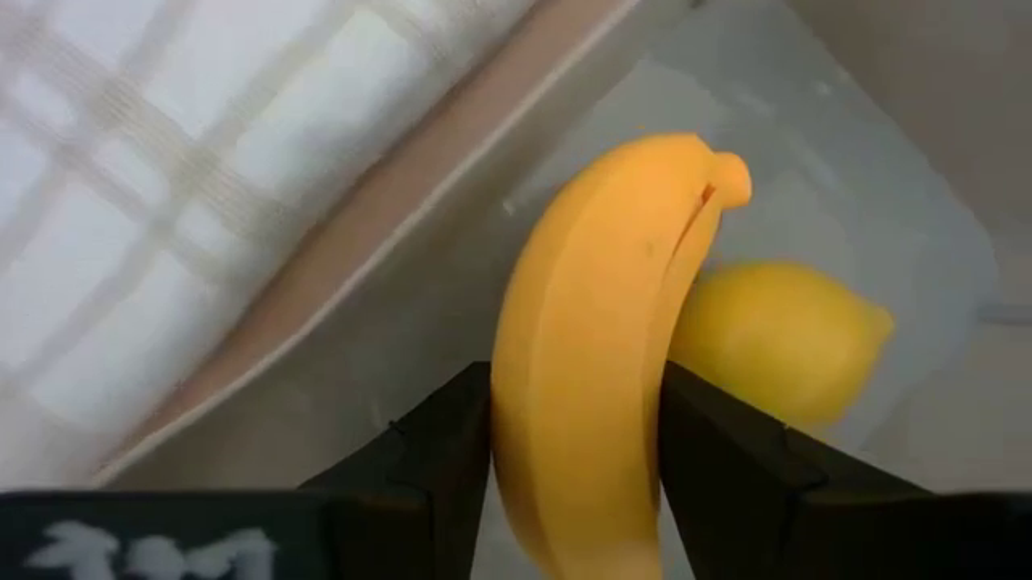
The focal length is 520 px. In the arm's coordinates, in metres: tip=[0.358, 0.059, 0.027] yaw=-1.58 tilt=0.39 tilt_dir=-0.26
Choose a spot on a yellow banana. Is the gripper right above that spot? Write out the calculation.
Yellow banana: pixel (597, 324)
Spot straight below the gripper: (568, 379)
Offset right in the image ≈ -0.002 m
Offset up in the image ≈ 0.013 m
Image right, in the arm's axes = (cos(yaw), sin(yaw)) = (cos(-1.58), sin(-1.58)) = (-0.009, -1.000)
Image up, in the arm's axes = (-sin(yaw), cos(yaw)) = (1.000, -0.009)
Move = offset right × image right + offset up × image up = -0.002 × (-0.009, -1.000) + 0.013 × (1.000, -0.009) = (0.013, 0.002) m
Target = tip + move = (0.358, 0.059) + (0.013, 0.002) = (0.371, 0.061) m
Distance to move = √(0.013² + 0.002²) = 0.013 m
Lined up (within 0.02 m)? 0.013 < 0.02, so yes
